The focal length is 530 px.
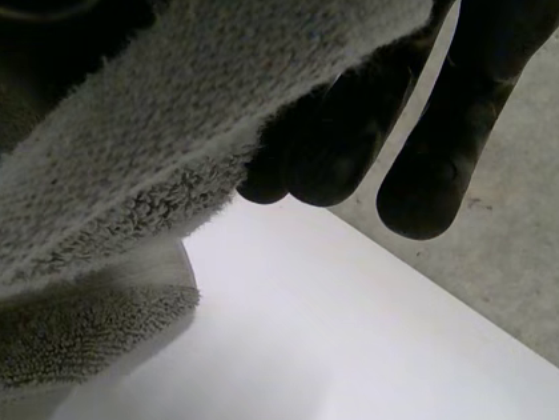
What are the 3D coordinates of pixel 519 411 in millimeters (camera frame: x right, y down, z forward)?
(204, 171, 442)

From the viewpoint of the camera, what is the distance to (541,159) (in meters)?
0.59

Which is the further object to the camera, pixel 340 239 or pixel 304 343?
pixel 340 239

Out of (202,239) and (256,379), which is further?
(202,239)

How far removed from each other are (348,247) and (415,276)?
10.5 centimetres

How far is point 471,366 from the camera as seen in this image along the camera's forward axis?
1.539 ft

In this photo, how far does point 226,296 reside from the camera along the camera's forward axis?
0.34m

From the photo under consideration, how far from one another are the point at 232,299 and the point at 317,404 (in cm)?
8.7

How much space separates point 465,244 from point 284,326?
1.195 ft

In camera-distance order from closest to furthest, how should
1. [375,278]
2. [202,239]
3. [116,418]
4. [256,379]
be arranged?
[116,418] → [256,379] → [202,239] → [375,278]

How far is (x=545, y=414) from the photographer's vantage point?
0.47 meters

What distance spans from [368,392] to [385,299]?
0.582ft

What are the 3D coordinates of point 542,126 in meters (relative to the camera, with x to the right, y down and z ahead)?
(0.285, -0.090, 0.587)

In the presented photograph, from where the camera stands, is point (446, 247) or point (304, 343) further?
point (446, 247)

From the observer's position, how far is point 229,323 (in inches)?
12.14

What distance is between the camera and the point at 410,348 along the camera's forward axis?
1.402 ft

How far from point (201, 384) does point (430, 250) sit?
0.45 meters

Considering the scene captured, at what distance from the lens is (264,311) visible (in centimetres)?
34.4

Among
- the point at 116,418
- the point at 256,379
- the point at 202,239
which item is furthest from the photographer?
the point at 202,239

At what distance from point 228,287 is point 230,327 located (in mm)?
46

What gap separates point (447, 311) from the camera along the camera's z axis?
57.7 centimetres

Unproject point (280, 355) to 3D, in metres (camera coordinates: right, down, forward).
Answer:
(0.000, 0.087, 0.309)

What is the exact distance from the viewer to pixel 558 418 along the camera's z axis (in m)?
0.48
